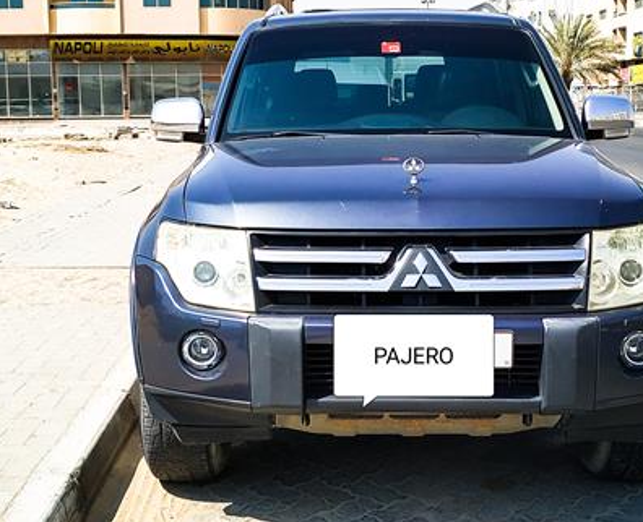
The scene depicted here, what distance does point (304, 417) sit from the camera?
2961mm

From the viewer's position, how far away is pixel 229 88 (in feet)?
14.2

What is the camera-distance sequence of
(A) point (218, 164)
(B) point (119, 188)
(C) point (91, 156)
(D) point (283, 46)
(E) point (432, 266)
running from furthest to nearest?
(C) point (91, 156), (B) point (119, 188), (D) point (283, 46), (A) point (218, 164), (E) point (432, 266)

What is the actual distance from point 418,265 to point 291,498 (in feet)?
3.89

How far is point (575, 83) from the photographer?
67.5 meters

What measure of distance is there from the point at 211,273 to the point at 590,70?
68.4m

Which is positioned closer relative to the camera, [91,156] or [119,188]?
[119,188]

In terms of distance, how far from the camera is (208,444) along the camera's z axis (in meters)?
3.46

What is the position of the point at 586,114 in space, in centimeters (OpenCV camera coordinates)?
(125, -69, 432)

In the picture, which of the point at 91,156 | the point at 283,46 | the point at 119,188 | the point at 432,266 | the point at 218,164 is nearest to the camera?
the point at 432,266

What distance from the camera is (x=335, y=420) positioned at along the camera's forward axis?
297 centimetres

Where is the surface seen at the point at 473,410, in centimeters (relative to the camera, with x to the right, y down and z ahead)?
(47, 46, 289)

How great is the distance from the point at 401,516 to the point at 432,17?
2486 mm

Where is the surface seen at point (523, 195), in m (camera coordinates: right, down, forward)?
(0.65, -0.21, 2.97)

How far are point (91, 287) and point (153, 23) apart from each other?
46.2 meters

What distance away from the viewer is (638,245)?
302cm

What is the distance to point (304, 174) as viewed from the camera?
3.16 m

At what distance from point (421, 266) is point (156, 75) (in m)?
51.2

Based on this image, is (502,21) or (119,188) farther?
(119,188)

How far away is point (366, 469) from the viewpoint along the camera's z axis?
3.83 metres

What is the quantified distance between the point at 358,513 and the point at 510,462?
0.78m

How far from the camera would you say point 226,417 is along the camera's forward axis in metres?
3.01

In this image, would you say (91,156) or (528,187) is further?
(91,156)
